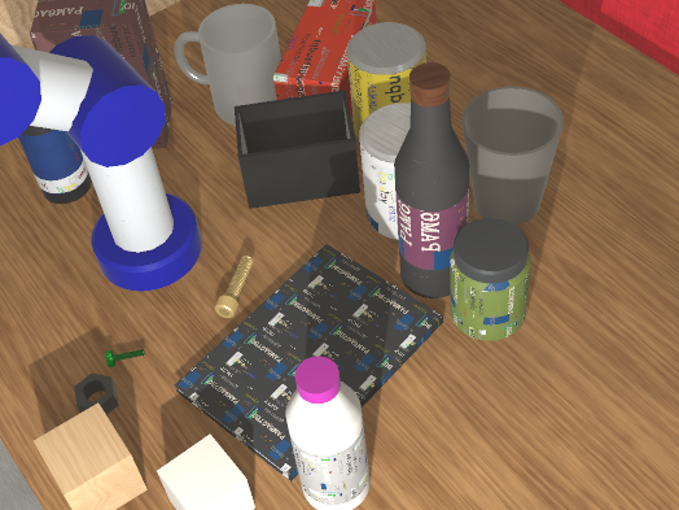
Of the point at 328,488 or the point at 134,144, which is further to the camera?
the point at 134,144

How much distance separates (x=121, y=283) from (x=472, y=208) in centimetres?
33.5

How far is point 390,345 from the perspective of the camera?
901 millimetres

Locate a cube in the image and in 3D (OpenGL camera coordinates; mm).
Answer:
(206, 489), at (-98, -174, -786)

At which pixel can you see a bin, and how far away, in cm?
[302,162], 99.0 cm

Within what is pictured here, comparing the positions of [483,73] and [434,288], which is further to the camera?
[483,73]

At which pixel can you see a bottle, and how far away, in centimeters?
[430,184], 83.3 centimeters

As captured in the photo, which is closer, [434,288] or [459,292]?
[459,292]

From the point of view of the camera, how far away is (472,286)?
2.800 ft

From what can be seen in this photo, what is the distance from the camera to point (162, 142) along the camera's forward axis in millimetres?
1086

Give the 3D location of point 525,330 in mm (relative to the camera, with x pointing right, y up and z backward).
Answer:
(158, -64, -913)

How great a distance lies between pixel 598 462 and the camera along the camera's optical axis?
830 mm

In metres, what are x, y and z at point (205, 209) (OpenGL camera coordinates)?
(-0.131, 0.044, -1.033)

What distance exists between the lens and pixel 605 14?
1189mm

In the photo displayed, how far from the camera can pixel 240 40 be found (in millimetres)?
1110

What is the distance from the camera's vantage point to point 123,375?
0.92m

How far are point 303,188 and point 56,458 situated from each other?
0.36 meters

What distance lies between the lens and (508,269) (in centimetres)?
83.8

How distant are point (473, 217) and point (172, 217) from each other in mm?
280

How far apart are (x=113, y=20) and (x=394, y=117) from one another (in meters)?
0.28
